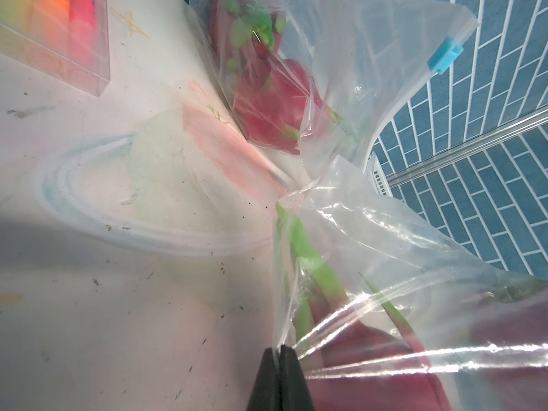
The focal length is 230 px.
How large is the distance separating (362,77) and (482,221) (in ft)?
2.349

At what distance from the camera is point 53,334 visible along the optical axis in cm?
9.9

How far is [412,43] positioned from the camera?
0.494 ft

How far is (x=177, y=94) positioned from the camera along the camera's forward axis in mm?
221

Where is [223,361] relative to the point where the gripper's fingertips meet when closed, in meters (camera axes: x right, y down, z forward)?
(-0.038, 0.048, 0.066)

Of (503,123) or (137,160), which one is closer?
(137,160)

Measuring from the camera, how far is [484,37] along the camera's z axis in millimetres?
430

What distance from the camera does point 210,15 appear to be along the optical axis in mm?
263

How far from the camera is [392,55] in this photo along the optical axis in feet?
0.539

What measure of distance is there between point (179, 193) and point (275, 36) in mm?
155

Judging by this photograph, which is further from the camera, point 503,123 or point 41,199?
point 503,123

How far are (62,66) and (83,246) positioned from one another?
0.097m

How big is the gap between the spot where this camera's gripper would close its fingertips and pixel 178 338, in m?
0.081

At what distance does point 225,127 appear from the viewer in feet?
0.875

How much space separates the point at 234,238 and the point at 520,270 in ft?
2.547

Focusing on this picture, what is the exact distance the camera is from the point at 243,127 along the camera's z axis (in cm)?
28.2

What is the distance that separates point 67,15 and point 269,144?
0.185 metres

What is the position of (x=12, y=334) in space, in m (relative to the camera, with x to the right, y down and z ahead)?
(-0.104, 0.048, 0.090)

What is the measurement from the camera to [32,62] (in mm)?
132

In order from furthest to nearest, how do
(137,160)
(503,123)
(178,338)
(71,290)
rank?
(503,123), (137,160), (178,338), (71,290)

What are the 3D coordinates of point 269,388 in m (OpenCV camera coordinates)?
(-0.001, 0.052, 0.067)

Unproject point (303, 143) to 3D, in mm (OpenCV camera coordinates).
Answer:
(30, -58, 236)

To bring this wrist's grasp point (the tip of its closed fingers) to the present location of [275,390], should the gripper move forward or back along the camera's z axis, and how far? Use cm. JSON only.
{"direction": "back", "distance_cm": 2.4}

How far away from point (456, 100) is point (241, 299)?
659 millimetres

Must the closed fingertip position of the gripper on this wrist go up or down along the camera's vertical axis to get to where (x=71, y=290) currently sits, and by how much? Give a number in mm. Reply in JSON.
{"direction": "up", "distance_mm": 18}

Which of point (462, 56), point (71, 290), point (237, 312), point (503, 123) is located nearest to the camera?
point (71, 290)
